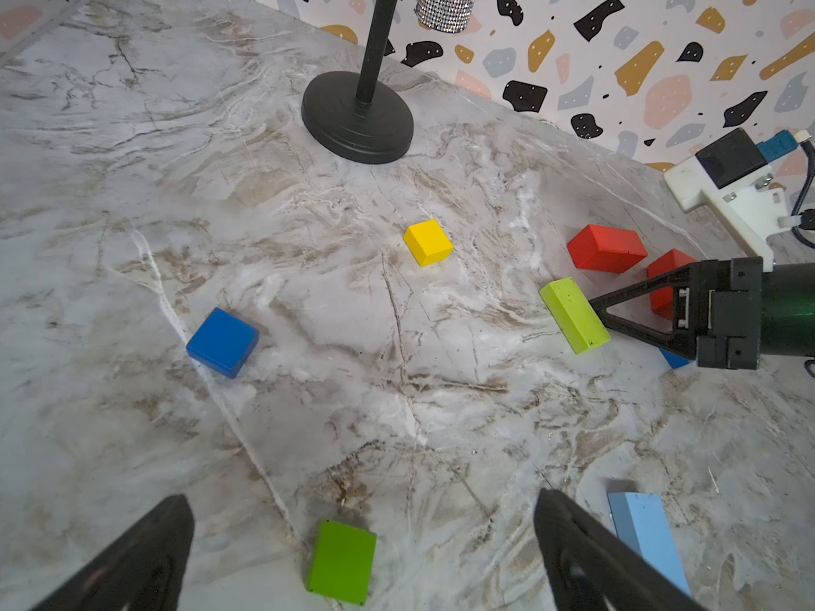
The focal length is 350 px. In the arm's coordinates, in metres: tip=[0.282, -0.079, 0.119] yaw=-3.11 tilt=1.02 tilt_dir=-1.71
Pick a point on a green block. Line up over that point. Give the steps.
Green block: at (341, 561)
Going straight down, the gripper lands at: (307, 528)
Error right in the image: about 0.016 m
Error up in the image: about -0.013 m
Image right, in the arm's axes = (cos(yaw), sin(yaw)) = (cos(-3.11), sin(-3.11)) = (-1.000, -0.032)
Image up, in the arm's axes = (-sin(yaw), cos(yaw)) = (0.032, -1.000)
Move = error right * image right + error up * image up = 0.016 * (-1.000, -0.032) + (-0.013) * (0.032, -1.000) = (-0.016, 0.012) m
Goal = tip + move = (0.282, -0.079) + (-0.016, 0.012) = (0.266, -0.067) m
Distance to move = sqrt((-0.016)^2 + 0.012^2) = 0.02000 m
Lined up to begin with (within 0.02 m)? 0.02000 >= 0.02, so no
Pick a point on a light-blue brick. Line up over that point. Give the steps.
Light-blue brick: at (644, 528)
Going straight down, the gripper lands at: (307, 528)
Error right in the image: about 0.212 m
Error up in the image: about -0.002 m
Image right, in the arm's axes = (cos(yaw), sin(yaw)) = (cos(-3.11), sin(-3.11)) = (-1.000, -0.032)
Image up, in the arm's axes = (-sin(yaw), cos(yaw)) = (0.032, -1.000)
Move = error right * image right + error up * image up = 0.212 * (-1.000, -0.032) + (-0.002) * (0.032, -1.000) = (-0.212, -0.005) m
Goal = tip + move = (0.282, -0.079) + (-0.212, -0.005) = (0.070, -0.084) m
Distance to move = sqrt((-0.212)^2 + (-0.005)^2) = 0.212 m
Lined up to begin with (within 0.02 m)? 0.212 >= 0.02, so no
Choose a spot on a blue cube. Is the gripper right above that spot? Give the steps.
Blue cube: at (222, 342)
Going straight down, the gripper lands at: (307, 528)
Error right in the image: about -0.060 m
Error up in the image: about 0.090 m
Image right, in the arm's axes = (cos(yaw), sin(yaw)) = (cos(-3.11), sin(-3.11)) = (-1.000, -0.032)
Image up, in the arm's axes = (-sin(yaw), cos(yaw)) = (0.032, -1.000)
Move = error right * image right + error up * image up = -0.060 * (-1.000, -0.032) + 0.090 * (0.032, -1.000) = (0.063, -0.088) m
Goal = tip + move = (0.282, -0.079) + (0.063, -0.088) = (0.345, -0.167) m
Distance to move = sqrt(0.063^2 + (-0.088)^2) = 0.108 m
Lined up (within 0.02 m)? 0.108 >= 0.02, so no
